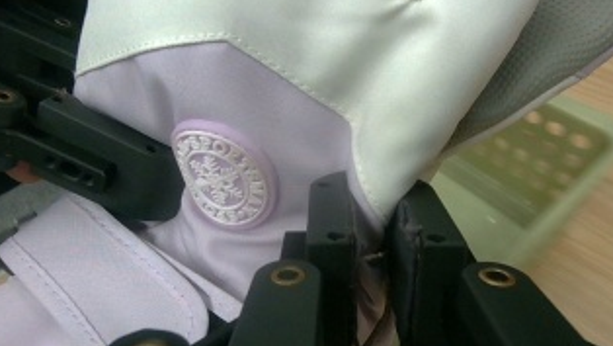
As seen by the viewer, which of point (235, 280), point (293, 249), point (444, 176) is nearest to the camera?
point (293, 249)

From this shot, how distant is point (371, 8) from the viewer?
0.081 meters

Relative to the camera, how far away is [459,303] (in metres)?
0.070

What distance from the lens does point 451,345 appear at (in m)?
0.074

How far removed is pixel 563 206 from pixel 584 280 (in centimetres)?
8.7

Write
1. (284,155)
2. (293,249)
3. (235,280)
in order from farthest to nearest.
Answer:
(235,280) > (284,155) > (293,249)

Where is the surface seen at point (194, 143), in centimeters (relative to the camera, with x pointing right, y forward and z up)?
(-3.0, 11.5, 0.8)

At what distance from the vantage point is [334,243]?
7.3 cm

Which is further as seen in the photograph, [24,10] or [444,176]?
[444,176]

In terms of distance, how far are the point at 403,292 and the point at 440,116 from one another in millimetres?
35

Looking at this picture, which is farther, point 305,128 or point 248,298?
point 305,128

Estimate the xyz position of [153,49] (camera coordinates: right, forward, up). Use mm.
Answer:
(-38, 109, 31)

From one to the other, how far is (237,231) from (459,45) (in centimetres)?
7.2

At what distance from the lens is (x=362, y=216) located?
95 millimetres

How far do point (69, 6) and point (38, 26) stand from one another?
0.115 ft

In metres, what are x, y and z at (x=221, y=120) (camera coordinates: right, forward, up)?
(-0.022, 0.113, 0.014)

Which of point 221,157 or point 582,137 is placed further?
point 582,137

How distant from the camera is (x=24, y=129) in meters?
0.109

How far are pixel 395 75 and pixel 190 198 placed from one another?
0.071 m

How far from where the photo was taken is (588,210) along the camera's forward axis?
0.889 feet

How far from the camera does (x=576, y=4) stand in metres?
0.104

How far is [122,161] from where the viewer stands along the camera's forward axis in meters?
0.112

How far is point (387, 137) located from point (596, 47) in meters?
0.061
